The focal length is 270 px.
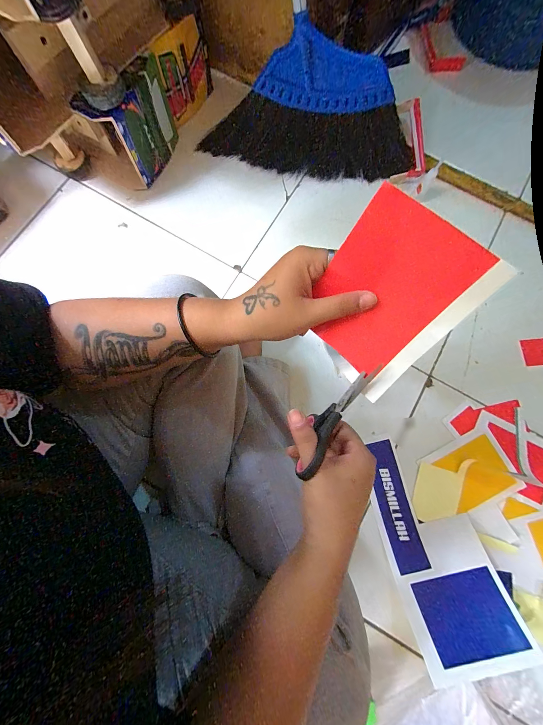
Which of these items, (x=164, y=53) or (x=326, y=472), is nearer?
(x=326, y=472)

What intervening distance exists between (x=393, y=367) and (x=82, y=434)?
0.33 m

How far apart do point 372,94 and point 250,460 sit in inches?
26.93

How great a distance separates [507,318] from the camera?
1.709 ft

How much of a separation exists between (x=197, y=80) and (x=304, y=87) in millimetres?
226

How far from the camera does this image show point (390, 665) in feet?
1.33

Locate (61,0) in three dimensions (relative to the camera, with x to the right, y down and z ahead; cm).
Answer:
(-22.5, -38.7, 29.2)

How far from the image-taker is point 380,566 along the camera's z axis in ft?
1.43

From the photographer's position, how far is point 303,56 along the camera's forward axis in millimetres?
463

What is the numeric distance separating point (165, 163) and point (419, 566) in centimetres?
85.7

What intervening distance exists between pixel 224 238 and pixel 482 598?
0.77m

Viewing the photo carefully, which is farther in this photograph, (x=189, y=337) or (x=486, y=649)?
(x=486, y=649)

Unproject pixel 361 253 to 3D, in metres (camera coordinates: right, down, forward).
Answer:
(0.065, -0.078, 0.196)

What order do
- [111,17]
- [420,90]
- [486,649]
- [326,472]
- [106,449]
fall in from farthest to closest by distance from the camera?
[420,90] → [111,17] → [486,649] → [106,449] → [326,472]

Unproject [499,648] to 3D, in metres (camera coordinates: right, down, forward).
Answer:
(0.306, 0.382, 0.365)

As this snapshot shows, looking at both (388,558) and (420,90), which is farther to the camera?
(420,90)

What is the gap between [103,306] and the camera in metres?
0.26

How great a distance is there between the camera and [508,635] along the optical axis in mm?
371

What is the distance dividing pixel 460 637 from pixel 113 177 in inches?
38.30

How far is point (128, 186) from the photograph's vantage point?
0.55 meters

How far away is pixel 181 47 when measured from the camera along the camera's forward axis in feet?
1.59

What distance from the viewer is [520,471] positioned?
0.45 m

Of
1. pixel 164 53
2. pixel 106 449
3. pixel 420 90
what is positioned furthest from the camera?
pixel 420 90
